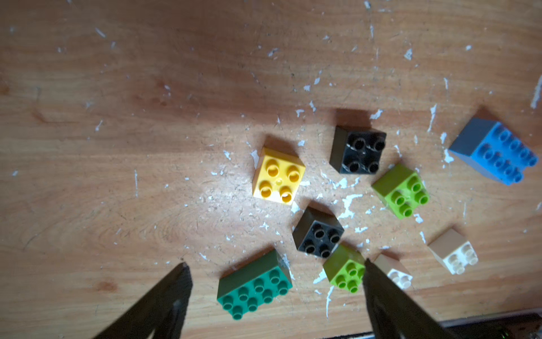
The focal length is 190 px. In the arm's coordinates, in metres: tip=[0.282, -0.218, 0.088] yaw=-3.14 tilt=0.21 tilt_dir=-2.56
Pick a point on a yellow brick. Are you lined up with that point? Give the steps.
Yellow brick: at (279, 173)
Where the gripper would land: (259, 195)
Gap right in the image ≈ 0.013 m
Gap up in the image ≈ 0.029 m
Image right, in the arm's axes = (cos(yaw), sin(yaw)) = (cos(-3.14), sin(-3.14)) = (-1.000, -0.002)
Image up, in the arm's axes = (-sin(yaw), cos(yaw)) = (0.002, -1.000)
Move = gap right * image right + gap up * image up = 0.013 * (-1.000, -0.002) + 0.029 * (0.002, -1.000) = (-0.013, -0.029) m
Goal = tip + move = (0.282, -0.218) + (-0.013, -0.029) = (0.269, -0.247) m
Length of the move = sqrt((-0.013)^2 + (-0.029)^2) = 0.032 m
Lined up (within 0.02 m)? 0.032 >= 0.02, so no
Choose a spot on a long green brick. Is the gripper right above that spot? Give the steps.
Long green brick: at (260, 281)
Where the gripper would land: (259, 195)
Gap right in the image ≈ -0.003 m
Gap up in the image ≈ -0.071 m
Image right, in the arm's axes = (cos(yaw), sin(yaw)) = (cos(-3.14), sin(-3.14)) = (-1.000, -0.002)
Image up, in the arm's axes = (-sin(yaw), cos(yaw)) = (0.002, -1.000)
Move = gap right * image right + gap up * image up = -0.003 * (-1.000, -0.002) + (-0.071) * (0.002, -1.000) = (0.003, 0.071) m
Goal = tip + move = (0.282, -0.218) + (0.003, 0.071) = (0.285, -0.147) m
Length of the move = sqrt(0.003^2 + 0.071^2) = 0.071 m
Lined up (within 0.02 m)? 0.071 >= 0.02, so no
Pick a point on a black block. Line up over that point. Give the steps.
Black block: at (358, 143)
Where the gripper would land: (259, 195)
Gap right in the image ≈ 0.072 m
Gap up in the image ≈ 0.046 m
Image right, in the arm's axes = (cos(yaw), sin(yaw)) = (cos(-3.14), sin(-3.14)) = (-1.000, -0.002)
Image up, in the arm's axes = (-sin(yaw), cos(yaw)) = (0.002, -1.000)
Move = gap right * image right + gap up * image up = 0.072 * (-1.000, -0.002) + 0.046 * (0.002, -1.000) = (-0.072, -0.046) m
Goal = tip + move = (0.282, -0.218) + (-0.072, -0.046) = (0.210, -0.264) m
Length of the move = sqrt((-0.072)^2 + (-0.046)^2) = 0.085 m
Lined up already (within 0.02 m)? 0.085 >= 0.02, so no
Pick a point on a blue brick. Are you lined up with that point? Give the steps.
Blue brick: at (486, 145)
Where the gripper would land: (259, 195)
Gap right in the image ≈ 0.187 m
Gap up in the image ≈ 0.039 m
Image right, in the arm's axes = (cos(yaw), sin(yaw)) = (cos(-3.14), sin(-3.14)) = (-1.000, -0.002)
Image up, in the arm's axes = (-sin(yaw), cos(yaw)) = (0.002, -1.000)
Move = gap right * image right + gap up * image up = 0.187 * (-1.000, -0.002) + 0.039 * (0.002, -1.000) = (-0.187, -0.039) m
Goal = tip + move = (0.282, -0.218) + (-0.187, -0.039) = (0.095, -0.257) m
Length of the move = sqrt((-0.187)^2 + (-0.039)^2) = 0.191 m
Lined up (within 0.02 m)? 0.191 >= 0.02, so no
